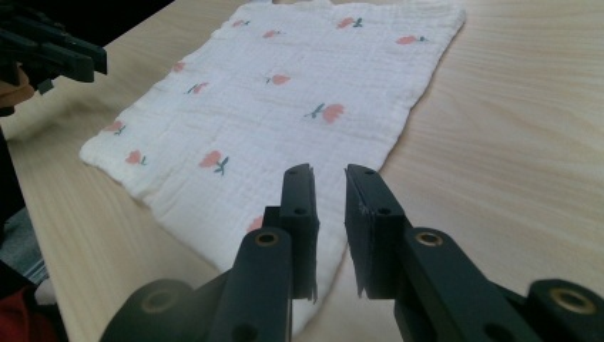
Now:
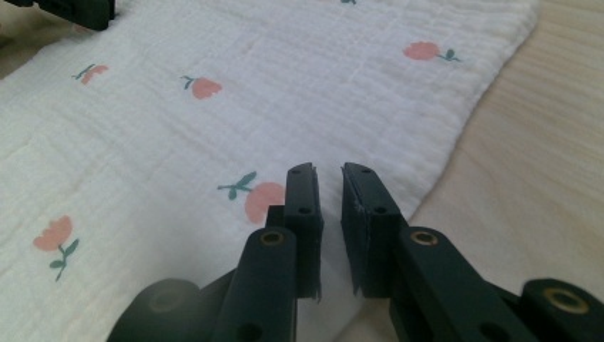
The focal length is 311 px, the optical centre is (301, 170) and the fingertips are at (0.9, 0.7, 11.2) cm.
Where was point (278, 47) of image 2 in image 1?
[320, 54]
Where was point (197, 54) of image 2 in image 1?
[269, 66]
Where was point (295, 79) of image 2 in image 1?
[335, 65]
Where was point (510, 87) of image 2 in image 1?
[456, 48]
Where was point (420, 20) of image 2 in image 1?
[402, 27]
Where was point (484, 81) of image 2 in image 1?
[442, 47]
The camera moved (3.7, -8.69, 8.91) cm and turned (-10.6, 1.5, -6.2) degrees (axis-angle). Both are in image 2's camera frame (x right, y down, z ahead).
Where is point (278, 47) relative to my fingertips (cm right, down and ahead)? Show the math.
Same point in image 1: (320, 54)
Lens distortion: small
Without the rotation = (320, 54) rotated by (10.6, -1.5, 6.2) degrees = (330, -14)
Shift in y = -14 − 47 = -61 px
Pixels from centre = -14 − 170 = -184 px
Depth = (focal length × move down − pixels from centre × move ahead) / shift = (311 × (-8.69) − (-184) × 8.91) / (-61) = (-2702.59 − (-1639.44)) / (-61) = -1063.15 / (-61) = 17.4 cm
Right of the camera = (x − centre x) × depth / focal length = (278 − 301) × 17.4 / 311 = -1.3 cm
Down from the camera = (y − centre y) × depth / focal length = (47 − 170) × 17.4 / 311 = -6.9 cm
Offset = (right, down, depth) − fingertips = (-1.3, -6.9, 17.4) − (0.9, 0.7, 11.2) = (-2.2, -7.6, 6.2) cm
If I closed now, would that point be between the fingertips? no
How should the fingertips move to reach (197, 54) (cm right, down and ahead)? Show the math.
Same point in image 1: (269, 66)
Lens distortion: small
Without the rotation = (269, 66) rotated by (10.6, -1.5, 6.2) degrees = (273, -7)
Shift in x = 273 − 197 = 76 px
Pixels from centre = 273 − 301 = -28 px
Depth = (focal length × move right − pixels from centre × move ahead) / shift = (311 × 3.7 − (-28) × 8.91) / 76 = (1150.7 − (-249.48)) / 76 = 1400.18 / 76 = 18.4 cm
Right of the camera = (x − centre x) × depth / focal length = (197 − 301) × 18.4 / 311 = -6.2 cm
Down from the camera = (y − centre y) × depth / focal length = (54 − 170) × 18.4 / 311 = -6.9 cm
Offset = (right, down, depth) − fingertips = (-6.2, -6.9, 18.4) − (0.9, 0.7, 11.2) = (-7.1, -7.6, 7.2) cm
If I closed now, would that point be between the fingertips? no
